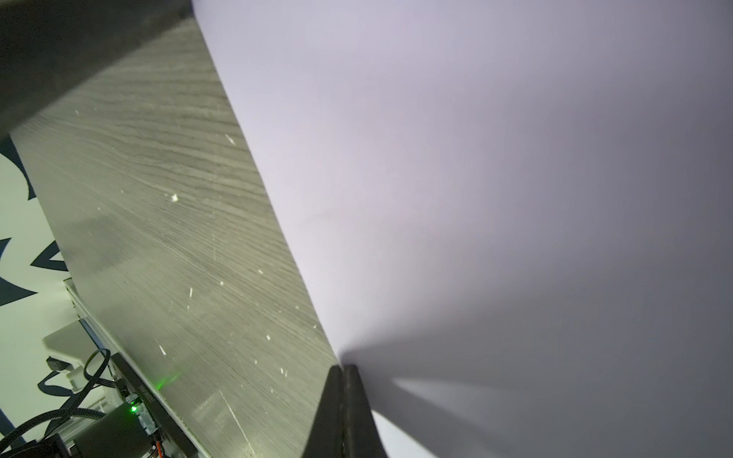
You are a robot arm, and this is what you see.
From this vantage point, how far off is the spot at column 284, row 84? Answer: 2.6 inches
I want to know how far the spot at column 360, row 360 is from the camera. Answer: 3.5 inches
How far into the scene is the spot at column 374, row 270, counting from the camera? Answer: 2.9 inches
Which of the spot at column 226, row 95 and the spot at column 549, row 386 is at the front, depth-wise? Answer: The spot at column 549, row 386
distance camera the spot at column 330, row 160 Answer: 2.6 inches
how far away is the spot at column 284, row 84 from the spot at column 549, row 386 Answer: 3.6 inches
